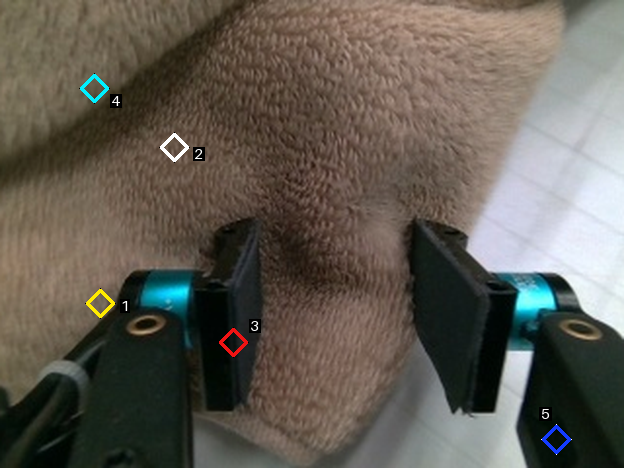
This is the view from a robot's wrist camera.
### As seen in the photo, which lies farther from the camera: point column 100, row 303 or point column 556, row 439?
point column 100, row 303

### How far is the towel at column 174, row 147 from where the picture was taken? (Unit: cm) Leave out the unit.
9.5

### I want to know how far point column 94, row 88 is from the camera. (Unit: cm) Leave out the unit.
8.7

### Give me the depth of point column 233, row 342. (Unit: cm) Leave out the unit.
7.3

